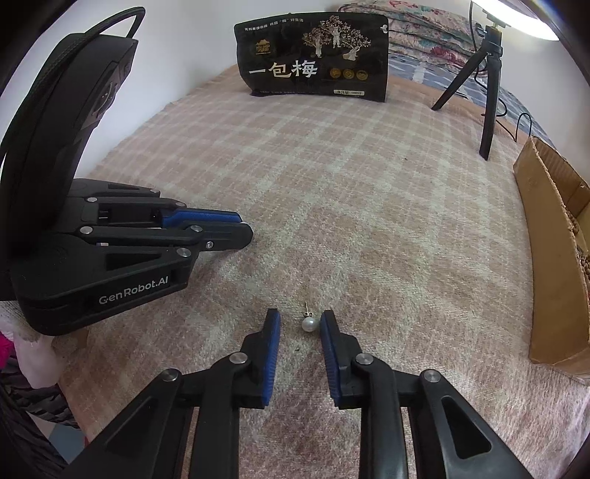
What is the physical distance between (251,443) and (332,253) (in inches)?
5.03

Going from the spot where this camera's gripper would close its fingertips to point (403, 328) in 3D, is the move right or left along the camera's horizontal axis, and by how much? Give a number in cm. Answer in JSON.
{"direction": "right", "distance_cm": 6.0}

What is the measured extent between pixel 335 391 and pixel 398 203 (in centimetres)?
14.5

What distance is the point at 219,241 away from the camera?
0.426 feet

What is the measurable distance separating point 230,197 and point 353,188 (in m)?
0.102

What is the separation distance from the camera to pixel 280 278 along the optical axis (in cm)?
14.1

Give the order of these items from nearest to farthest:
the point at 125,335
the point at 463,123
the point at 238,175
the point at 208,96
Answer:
the point at 125,335 → the point at 238,175 → the point at 463,123 → the point at 208,96

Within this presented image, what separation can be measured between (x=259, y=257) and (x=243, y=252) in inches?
0.51

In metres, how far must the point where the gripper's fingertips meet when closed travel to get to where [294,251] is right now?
0.044

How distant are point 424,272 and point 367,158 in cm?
12.0

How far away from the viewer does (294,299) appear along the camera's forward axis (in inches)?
5.23

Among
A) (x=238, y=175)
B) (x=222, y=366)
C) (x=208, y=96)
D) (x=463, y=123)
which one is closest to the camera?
(x=222, y=366)

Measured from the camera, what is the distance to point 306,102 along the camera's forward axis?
27.4 cm

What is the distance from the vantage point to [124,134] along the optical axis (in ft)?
1.049

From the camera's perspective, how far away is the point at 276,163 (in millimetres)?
200

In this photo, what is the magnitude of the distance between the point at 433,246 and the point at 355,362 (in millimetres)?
110

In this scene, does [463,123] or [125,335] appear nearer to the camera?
[125,335]

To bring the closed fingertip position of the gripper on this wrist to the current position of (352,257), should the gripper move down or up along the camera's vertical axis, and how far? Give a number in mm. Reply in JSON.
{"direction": "up", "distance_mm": 35}

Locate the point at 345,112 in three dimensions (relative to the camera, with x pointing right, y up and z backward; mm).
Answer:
(63, 188, -249)

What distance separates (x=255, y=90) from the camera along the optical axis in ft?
1.033

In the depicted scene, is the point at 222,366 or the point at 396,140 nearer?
the point at 222,366

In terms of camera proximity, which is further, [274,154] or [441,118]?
[441,118]

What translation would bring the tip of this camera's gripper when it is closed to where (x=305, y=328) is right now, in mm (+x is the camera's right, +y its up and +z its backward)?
(4, -3, 8)

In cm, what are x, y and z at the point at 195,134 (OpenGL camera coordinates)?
(-13.8, 16.7, -25.7)

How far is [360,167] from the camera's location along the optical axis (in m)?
0.186

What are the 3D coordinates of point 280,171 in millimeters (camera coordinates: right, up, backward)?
(-15, 76, -193)

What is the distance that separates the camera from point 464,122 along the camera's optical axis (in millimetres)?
243
